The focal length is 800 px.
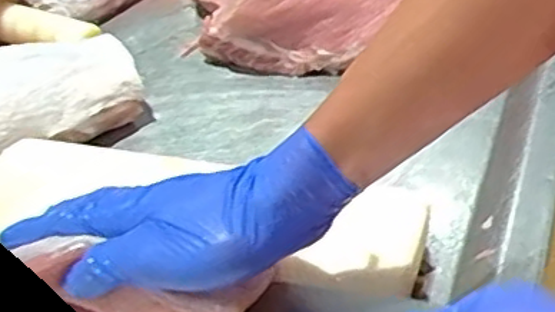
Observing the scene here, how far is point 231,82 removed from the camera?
66.7 centimetres

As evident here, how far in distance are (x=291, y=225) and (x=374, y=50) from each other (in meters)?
0.09

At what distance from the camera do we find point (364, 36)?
64.0cm

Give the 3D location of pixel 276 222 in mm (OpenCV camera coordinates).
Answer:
(0, 30, 364)

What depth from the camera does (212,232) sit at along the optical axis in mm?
365

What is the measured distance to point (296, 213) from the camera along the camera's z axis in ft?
1.20

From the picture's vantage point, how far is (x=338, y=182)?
1.205ft

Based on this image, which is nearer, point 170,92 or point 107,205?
point 107,205

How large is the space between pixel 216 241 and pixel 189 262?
0.61 inches

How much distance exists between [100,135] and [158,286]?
10.35 inches

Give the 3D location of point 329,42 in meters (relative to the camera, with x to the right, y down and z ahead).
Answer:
(0.042, -0.092, 0.642)

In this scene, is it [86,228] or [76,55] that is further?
[76,55]

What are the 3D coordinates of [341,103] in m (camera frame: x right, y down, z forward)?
(0.028, -0.023, 0.352)

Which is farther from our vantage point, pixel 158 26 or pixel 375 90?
pixel 158 26

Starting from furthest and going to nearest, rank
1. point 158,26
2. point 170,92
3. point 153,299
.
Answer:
point 158,26 > point 170,92 > point 153,299

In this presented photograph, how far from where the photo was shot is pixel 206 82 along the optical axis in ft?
2.20

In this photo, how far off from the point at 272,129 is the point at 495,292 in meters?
0.30

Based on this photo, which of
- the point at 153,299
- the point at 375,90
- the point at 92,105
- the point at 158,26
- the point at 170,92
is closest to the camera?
the point at 375,90

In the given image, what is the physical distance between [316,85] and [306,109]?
1.23 inches

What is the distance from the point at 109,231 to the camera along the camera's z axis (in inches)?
15.78

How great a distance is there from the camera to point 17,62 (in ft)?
2.04

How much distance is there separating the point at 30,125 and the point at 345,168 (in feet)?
1.01

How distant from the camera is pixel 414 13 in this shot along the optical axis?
1.121ft
